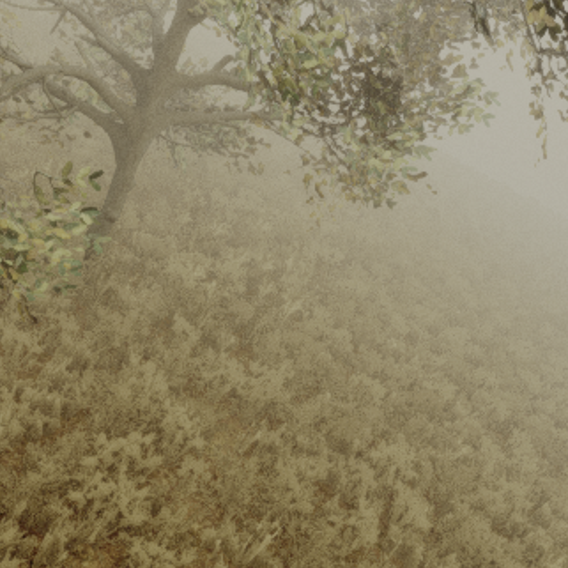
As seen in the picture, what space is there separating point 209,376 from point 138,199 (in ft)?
14.8

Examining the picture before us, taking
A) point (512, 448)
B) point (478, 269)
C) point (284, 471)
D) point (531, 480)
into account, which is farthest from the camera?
point (478, 269)

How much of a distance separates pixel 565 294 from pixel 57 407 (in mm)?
17614

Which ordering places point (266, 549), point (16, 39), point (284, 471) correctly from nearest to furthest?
point (266, 549)
point (284, 471)
point (16, 39)

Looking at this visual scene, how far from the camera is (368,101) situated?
5410 millimetres

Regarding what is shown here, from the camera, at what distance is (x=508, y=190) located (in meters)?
34.2

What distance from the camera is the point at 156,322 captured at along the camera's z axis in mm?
8100

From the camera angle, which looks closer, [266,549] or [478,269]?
[266,549]

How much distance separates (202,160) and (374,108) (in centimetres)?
779

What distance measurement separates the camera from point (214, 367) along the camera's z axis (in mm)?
7346

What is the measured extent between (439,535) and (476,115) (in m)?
5.09

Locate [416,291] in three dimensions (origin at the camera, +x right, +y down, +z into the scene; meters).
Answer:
(3.00, 0.14, 12.37)

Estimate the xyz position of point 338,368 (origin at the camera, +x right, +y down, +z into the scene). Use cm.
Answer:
(80, 114, 794)

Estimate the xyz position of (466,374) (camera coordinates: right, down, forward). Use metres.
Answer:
(2.97, 1.45, 8.96)

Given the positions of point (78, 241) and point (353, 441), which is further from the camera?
point (78, 241)

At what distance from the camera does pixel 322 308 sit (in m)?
9.50

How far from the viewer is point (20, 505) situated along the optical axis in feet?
16.6

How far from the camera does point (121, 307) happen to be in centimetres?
802

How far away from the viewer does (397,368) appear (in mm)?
9384

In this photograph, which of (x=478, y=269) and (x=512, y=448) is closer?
(x=512, y=448)

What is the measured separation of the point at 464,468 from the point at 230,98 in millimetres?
14249

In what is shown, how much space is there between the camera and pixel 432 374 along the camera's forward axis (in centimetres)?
958
